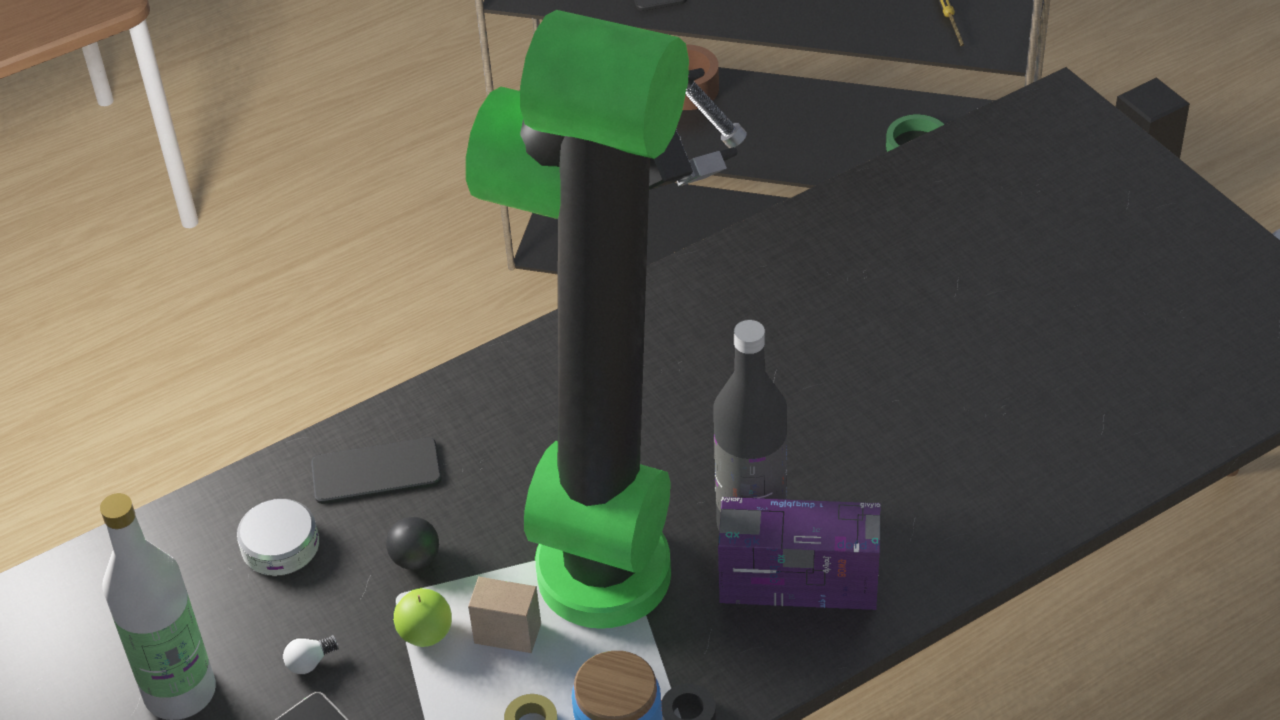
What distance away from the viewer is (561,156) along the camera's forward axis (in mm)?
2001

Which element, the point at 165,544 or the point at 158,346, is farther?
the point at 158,346

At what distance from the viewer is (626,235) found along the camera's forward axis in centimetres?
203.1

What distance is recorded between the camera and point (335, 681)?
228.8 cm

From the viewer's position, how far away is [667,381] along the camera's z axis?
2554 mm

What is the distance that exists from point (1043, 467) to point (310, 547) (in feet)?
2.651

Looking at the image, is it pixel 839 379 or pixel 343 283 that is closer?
pixel 839 379

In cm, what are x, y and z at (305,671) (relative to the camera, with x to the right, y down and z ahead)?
(-34.5, 32.2, 228.0)

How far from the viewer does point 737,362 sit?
7.248 feet

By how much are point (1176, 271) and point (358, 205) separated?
62.04 inches

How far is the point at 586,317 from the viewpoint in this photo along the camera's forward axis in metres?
2.083

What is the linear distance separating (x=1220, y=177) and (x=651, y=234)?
95.7cm

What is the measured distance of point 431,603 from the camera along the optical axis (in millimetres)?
2283

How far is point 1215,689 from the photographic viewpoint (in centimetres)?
300.2

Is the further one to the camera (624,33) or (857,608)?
(857,608)

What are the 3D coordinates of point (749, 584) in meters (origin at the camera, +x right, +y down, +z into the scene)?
(0.114, 0.234, 2.306)

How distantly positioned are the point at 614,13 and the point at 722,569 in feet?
3.846

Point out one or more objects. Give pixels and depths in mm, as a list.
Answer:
- bulb [307,653]: 2274 mm
